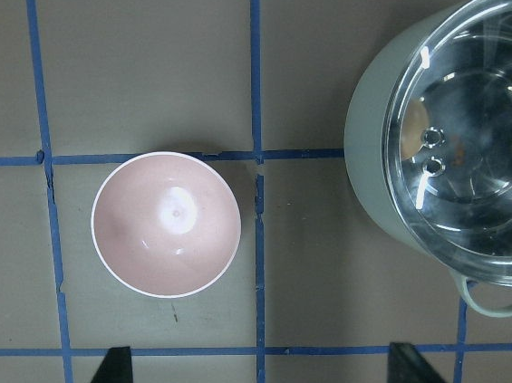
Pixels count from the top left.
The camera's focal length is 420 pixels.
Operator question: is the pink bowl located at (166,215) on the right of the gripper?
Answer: Nope
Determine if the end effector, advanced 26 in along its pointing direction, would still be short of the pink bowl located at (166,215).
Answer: Nope
